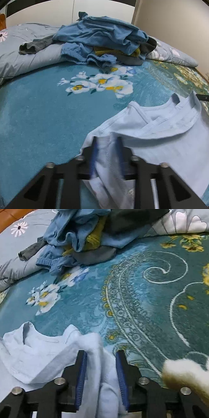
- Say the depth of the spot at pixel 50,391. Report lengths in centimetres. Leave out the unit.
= 7
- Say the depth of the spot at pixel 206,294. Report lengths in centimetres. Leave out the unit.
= 15
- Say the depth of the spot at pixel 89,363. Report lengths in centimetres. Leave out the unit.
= 14
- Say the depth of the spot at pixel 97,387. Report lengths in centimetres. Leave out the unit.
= 12
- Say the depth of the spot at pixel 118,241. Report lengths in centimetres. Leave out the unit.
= 28
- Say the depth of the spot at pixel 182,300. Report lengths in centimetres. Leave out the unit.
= 16
